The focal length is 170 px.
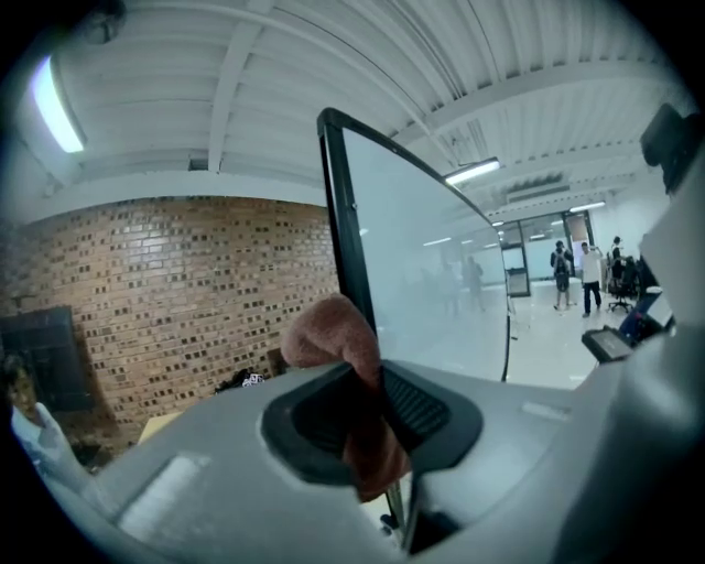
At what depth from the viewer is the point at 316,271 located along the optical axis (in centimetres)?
163.0

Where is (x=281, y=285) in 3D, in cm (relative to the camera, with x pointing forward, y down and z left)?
(137.1, 3.1, 69.8)

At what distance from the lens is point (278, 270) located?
4.451 ft

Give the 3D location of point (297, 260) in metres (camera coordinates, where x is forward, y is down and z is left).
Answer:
(1.494, -0.204, 0.594)

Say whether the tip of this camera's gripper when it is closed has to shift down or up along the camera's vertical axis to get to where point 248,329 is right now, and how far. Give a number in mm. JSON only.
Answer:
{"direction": "down", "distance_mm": 324}

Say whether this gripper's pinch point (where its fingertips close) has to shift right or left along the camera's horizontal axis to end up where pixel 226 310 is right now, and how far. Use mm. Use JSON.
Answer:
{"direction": "left", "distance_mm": 1022}

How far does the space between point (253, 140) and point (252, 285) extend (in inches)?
47.60

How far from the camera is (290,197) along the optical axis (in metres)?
1.44

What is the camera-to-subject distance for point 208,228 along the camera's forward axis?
3.165 feet

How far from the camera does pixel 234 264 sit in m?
1.10

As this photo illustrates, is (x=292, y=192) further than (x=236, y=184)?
Yes

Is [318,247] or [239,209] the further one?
[318,247]

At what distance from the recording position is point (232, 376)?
100.4cm

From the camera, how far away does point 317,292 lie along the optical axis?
1.62 m

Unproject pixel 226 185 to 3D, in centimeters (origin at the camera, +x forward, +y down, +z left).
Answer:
(102.5, -78.8, 109.9)

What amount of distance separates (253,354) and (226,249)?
0.85 metres

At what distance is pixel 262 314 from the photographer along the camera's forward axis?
1239 mm

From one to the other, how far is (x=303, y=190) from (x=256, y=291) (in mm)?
1103

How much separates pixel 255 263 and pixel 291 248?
1.177 ft

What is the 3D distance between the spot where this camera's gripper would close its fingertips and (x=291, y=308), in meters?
1.47

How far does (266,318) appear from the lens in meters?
1.26

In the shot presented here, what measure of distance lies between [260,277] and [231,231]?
432 millimetres

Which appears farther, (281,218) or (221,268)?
(281,218)

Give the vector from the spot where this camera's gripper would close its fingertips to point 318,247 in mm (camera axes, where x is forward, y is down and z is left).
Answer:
(1554, -414, 446)

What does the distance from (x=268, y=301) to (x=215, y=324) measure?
45.0cm
